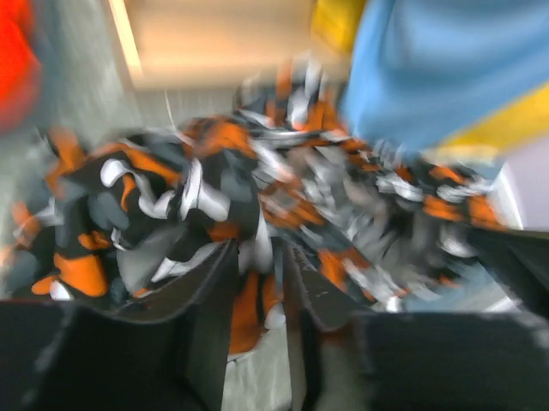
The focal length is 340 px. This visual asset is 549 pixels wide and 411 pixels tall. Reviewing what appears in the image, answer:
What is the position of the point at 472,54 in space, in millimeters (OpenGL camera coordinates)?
(217, 167, -362)

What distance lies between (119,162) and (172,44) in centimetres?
22.5

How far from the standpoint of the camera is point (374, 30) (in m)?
0.468

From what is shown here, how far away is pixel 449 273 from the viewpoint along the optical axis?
0.932ft

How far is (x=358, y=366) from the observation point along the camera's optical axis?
0.033 meters

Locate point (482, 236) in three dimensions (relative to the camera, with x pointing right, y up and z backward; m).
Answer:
(0.167, -0.023, -0.265)

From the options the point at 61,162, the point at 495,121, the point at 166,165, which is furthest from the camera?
the point at 495,121

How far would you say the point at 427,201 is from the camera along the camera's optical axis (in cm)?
28.1

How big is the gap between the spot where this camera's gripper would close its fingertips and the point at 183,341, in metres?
0.087

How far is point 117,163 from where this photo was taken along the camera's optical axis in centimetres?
23.4

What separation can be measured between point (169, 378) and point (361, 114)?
49.2 centimetres

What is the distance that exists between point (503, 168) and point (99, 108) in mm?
612

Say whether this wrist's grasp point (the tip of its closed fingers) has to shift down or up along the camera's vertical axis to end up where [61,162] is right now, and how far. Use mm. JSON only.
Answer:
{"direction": "up", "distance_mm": 61}

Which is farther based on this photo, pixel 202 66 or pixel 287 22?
pixel 287 22

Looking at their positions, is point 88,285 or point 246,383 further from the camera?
point 246,383

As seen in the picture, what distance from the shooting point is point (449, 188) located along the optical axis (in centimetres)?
28.5

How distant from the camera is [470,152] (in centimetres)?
51.0

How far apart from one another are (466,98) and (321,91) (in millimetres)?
176

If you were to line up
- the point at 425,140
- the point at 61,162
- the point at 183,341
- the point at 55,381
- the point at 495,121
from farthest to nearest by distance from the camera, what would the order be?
1. the point at 495,121
2. the point at 425,140
3. the point at 61,162
4. the point at 183,341
5. the point at 55,381

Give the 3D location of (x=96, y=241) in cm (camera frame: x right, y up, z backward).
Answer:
(-13.0, -2.5, -24.5)

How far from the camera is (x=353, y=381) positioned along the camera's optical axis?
35 millimetres

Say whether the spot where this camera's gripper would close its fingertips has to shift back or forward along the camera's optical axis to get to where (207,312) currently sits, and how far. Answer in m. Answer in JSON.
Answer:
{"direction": "back", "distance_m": 0.065}

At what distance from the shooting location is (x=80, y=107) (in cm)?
33.7

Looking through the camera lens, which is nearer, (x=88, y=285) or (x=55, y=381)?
(x=55, y=381)

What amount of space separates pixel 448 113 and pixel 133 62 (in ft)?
1.135

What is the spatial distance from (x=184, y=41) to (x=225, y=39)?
0.056 m

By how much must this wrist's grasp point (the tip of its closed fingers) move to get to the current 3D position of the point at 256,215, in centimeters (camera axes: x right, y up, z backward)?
(-0.3, 1.4, -3.0)
